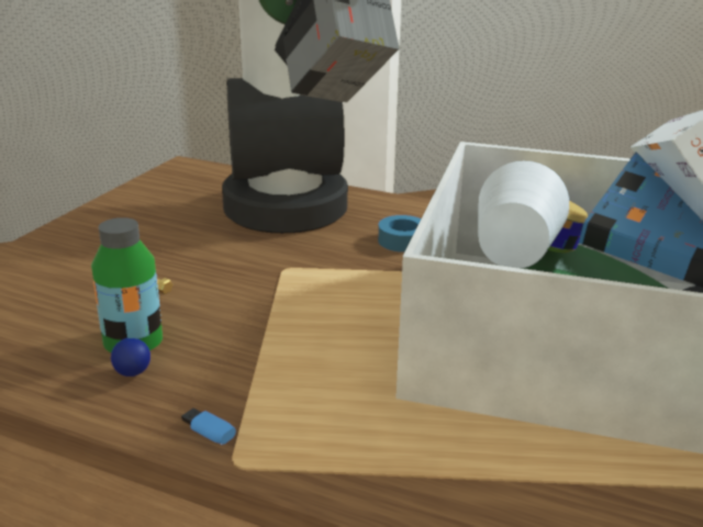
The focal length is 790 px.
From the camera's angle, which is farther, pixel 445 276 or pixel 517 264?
pixel 517 264

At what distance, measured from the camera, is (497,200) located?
1.898 ft

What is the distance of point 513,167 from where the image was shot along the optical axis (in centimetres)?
62.4

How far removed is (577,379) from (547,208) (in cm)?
12.4

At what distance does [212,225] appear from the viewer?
880 mm

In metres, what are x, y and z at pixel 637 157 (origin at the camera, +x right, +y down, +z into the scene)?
(0.241, -0.089, 0.669)

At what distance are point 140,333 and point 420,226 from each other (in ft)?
0.80

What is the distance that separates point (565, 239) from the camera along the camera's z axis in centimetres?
66.4

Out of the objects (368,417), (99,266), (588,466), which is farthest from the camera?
(99,266)

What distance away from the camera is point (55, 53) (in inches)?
105.16

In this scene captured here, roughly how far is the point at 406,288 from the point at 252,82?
14.91 inches

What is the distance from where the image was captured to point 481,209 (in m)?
0.60

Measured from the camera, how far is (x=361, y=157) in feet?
8.17

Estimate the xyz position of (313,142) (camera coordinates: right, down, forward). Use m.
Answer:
(-0.040, -0.128, 0.836)

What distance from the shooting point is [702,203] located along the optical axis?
0.55 metres

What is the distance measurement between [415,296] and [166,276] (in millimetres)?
312

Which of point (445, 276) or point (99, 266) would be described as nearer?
point (445, 276)

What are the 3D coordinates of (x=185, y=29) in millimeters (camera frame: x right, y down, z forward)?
(-582, -821, 2780)

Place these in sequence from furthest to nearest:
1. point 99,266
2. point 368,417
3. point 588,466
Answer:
point 99,266
point 368,417
point 588,466

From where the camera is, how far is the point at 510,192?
58.1 centimetres

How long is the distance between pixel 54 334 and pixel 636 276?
1.665ft

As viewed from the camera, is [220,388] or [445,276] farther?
[220,388]

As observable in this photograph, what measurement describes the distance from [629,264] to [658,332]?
0.27m
